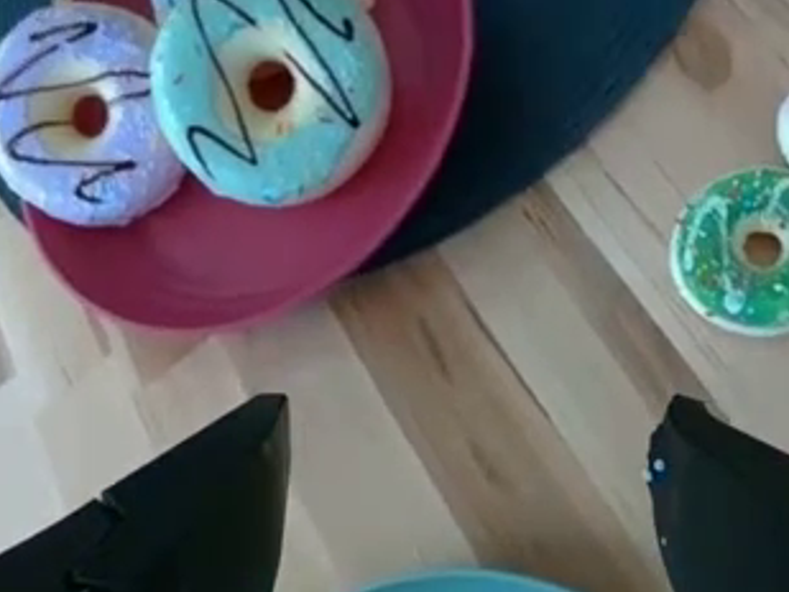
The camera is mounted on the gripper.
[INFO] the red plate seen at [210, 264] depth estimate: 319 mm
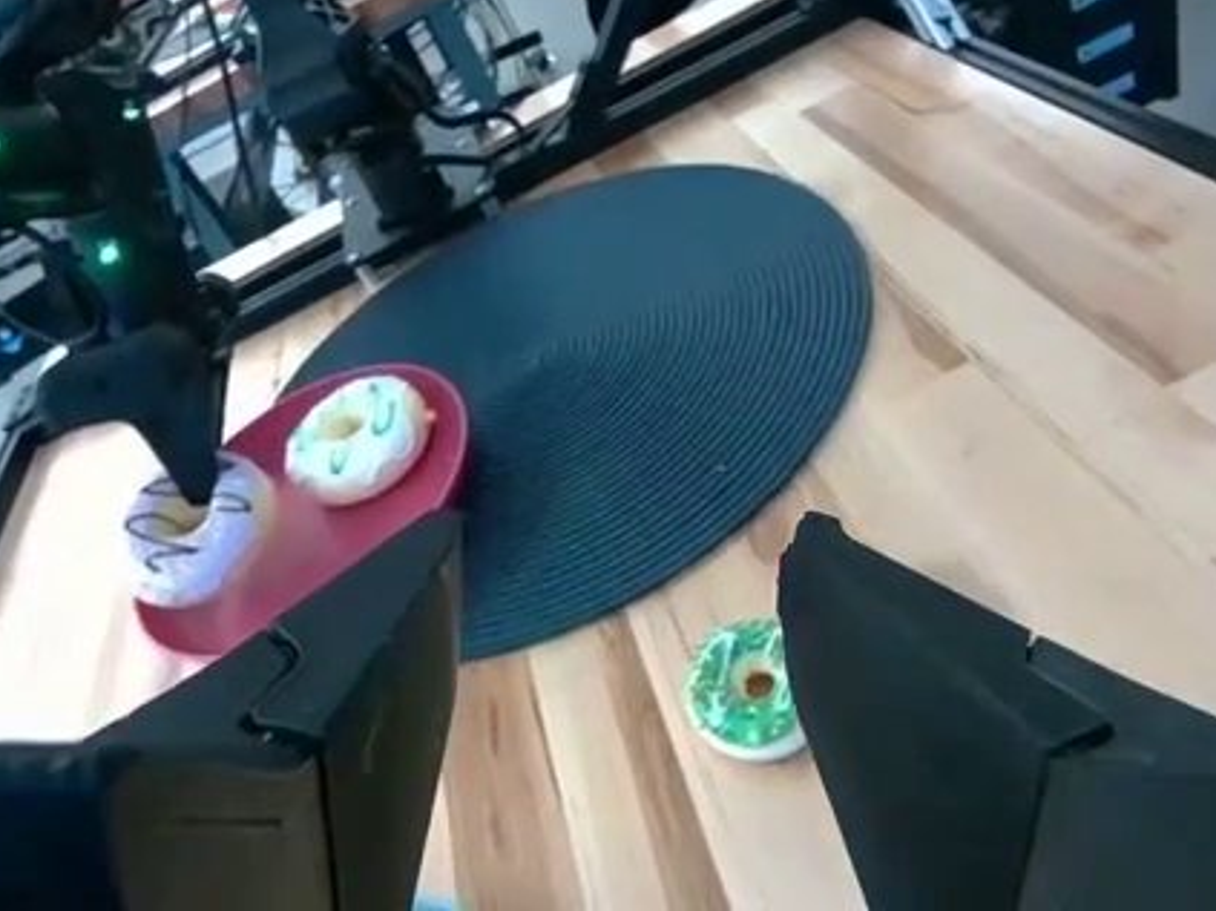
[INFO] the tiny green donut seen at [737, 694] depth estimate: 314 mm
